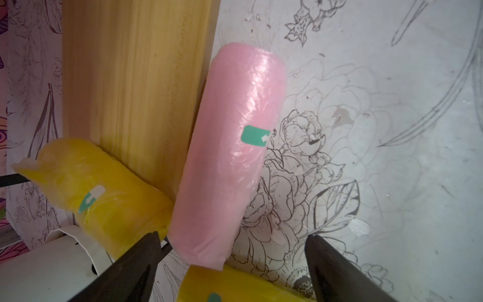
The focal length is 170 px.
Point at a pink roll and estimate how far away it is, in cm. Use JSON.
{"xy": [244, 95], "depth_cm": 9.5}
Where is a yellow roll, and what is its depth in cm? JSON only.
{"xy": [121, 209], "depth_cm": 13.2}
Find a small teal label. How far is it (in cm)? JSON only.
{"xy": [255, 136], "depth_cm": 9.9}
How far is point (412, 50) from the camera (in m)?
0.096
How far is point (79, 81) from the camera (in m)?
0.197
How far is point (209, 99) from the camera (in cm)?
10.5
